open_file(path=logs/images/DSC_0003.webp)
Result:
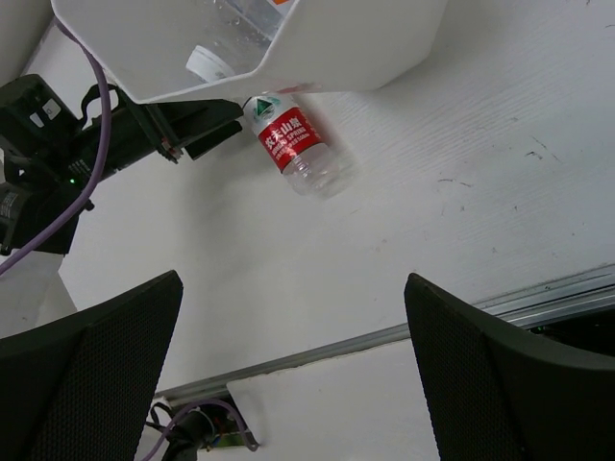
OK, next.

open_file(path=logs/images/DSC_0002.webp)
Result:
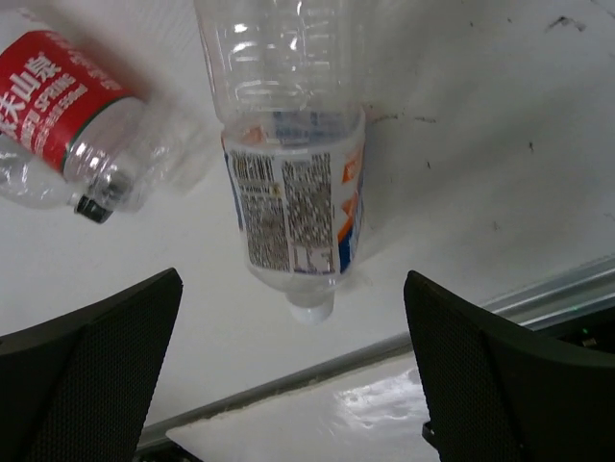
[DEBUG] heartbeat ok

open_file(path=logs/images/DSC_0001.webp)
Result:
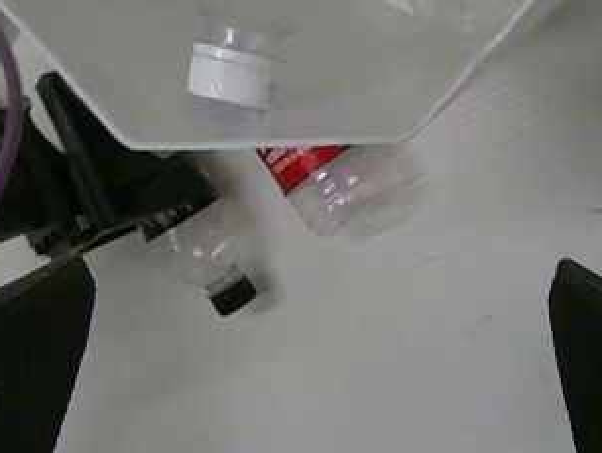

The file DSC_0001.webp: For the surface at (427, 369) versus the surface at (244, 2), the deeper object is the surface at (427, 369).
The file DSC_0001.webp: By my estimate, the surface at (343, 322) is 54 cm from the camera.
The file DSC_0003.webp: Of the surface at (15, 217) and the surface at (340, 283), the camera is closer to the surface at (15, 217).
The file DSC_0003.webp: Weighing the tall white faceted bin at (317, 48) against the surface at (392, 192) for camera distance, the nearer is the tall white faceted bin at (317, 48).
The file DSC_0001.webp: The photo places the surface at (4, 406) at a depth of 12 cm.
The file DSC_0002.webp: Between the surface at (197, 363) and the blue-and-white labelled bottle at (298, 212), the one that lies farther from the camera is the surface at (197, 363).
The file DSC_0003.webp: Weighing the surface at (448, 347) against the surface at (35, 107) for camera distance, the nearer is the surface at (448, 347).
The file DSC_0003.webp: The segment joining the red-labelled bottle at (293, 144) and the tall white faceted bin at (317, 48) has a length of 23 cm.
